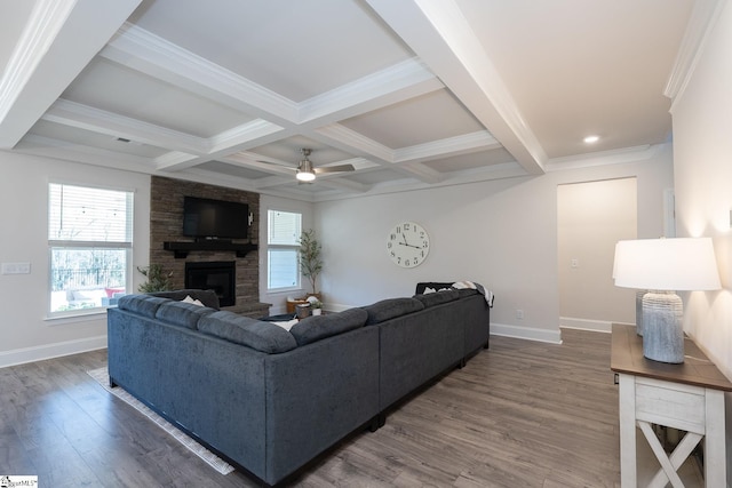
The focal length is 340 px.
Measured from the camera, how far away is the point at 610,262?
5.57 meters

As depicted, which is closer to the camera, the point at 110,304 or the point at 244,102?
the point at 244,102

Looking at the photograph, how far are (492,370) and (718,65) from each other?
3.03 m

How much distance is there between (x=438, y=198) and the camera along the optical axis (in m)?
5.90

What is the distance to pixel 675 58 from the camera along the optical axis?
2375 millimetres

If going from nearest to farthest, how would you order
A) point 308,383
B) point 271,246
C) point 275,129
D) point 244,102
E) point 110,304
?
point 308,383 → point 244,102 → point 275,129 → point 110,304 → point 271,246

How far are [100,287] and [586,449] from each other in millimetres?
5539

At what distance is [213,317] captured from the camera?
2195 millimetres

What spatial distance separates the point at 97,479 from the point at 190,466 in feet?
1.57

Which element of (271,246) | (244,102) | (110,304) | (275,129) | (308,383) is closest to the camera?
(308,383)

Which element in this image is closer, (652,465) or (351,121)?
(652,465)

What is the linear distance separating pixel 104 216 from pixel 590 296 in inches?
291

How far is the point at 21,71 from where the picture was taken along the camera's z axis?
7.82 ft

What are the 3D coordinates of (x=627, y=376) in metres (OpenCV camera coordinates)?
(1.31, 0.66, 1.72)

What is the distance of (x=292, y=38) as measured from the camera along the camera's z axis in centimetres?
217

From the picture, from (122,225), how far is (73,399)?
8.50 ft

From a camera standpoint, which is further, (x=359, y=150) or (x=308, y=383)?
(x=359, y=150)

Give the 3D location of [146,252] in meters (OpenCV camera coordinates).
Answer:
(-3.16, 0.12, 4.97)

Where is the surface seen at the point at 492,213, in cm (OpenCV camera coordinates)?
(197, -48, 537)

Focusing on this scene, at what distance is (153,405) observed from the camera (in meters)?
2.62

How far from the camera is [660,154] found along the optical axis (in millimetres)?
4230

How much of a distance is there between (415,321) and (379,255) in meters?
3.73

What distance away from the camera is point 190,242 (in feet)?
17.4
